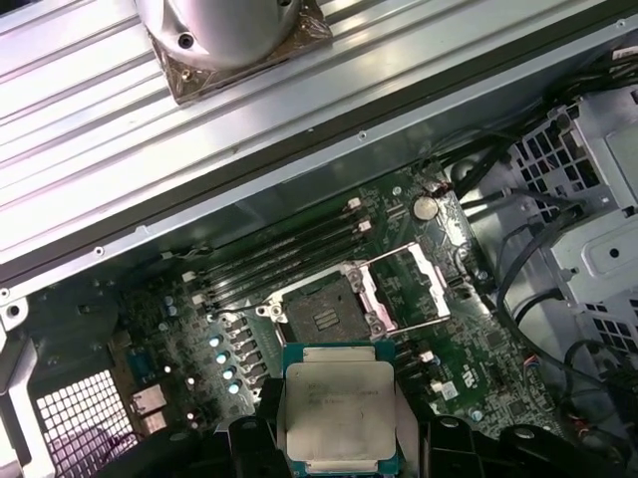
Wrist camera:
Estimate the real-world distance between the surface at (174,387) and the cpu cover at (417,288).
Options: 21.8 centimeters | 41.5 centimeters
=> 21.8 centimeters
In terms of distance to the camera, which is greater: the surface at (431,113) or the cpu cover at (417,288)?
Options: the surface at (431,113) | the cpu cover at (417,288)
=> the cpu cover at (417,288)
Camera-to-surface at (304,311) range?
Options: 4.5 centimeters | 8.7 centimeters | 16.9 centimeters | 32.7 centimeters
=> 32.7 centimeters
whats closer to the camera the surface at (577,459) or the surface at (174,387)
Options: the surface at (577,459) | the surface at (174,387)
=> the surface at (577,459)
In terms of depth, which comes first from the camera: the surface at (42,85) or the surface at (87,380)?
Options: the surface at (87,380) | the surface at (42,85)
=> the surface at (87,380)
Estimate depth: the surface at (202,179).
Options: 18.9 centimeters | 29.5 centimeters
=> 18.9 centimeters
